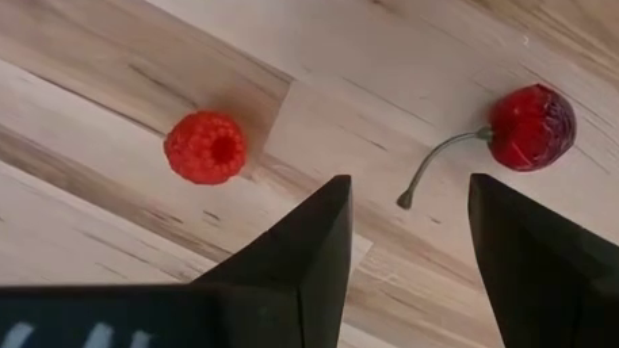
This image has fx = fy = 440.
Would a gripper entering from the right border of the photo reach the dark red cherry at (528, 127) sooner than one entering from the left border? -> Yes
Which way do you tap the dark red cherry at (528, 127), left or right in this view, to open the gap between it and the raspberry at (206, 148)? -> Right
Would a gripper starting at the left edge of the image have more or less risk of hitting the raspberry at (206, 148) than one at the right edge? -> More
